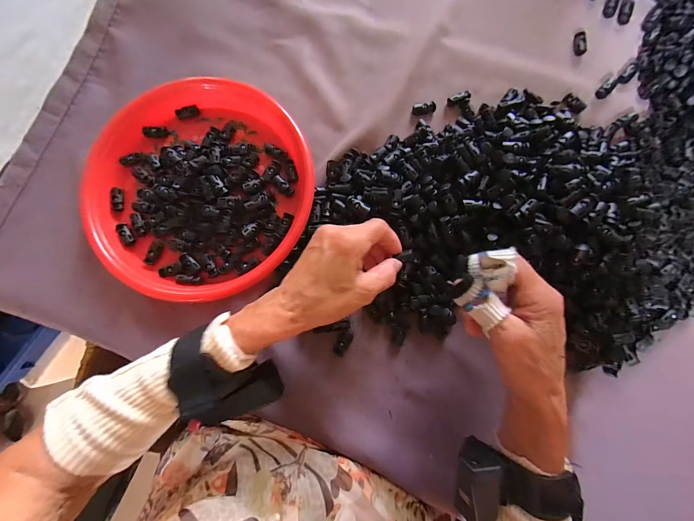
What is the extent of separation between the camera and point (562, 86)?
36.5 cm

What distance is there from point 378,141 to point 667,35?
0.376 meters

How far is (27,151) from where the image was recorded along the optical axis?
36.9 centimetres

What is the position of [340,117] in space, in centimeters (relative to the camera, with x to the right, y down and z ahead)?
(-0.8, -17.6, 36.9)

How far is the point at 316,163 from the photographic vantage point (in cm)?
35.7

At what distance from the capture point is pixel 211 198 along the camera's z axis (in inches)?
13.33

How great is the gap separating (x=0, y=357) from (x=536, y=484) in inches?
34.94

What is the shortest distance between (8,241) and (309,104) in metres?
0.397

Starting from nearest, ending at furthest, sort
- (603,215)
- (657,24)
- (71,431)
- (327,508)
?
(71,431) → (327,508) → (603,215) → (657,24)

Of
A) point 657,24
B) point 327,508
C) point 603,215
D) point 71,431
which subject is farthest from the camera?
point 657,24

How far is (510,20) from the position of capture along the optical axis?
0.394 metres

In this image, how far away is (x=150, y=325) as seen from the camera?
33.7 centimetres

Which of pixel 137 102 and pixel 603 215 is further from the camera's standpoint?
pixel 137 102

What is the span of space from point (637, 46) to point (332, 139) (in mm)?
406

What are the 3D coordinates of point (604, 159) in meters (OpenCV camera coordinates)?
(0.283, -0.111, 0.329)

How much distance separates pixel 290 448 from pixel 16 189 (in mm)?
449

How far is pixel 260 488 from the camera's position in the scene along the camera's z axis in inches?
10.44

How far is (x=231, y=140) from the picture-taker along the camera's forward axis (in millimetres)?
362

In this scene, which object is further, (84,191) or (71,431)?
(84,191)

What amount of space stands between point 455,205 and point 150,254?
0.346 m

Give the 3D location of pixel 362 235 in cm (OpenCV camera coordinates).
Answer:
(1.2, -1.9, 23.2)

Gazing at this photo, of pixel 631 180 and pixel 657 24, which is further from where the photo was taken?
pixel 657 24

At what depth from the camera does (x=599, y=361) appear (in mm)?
312
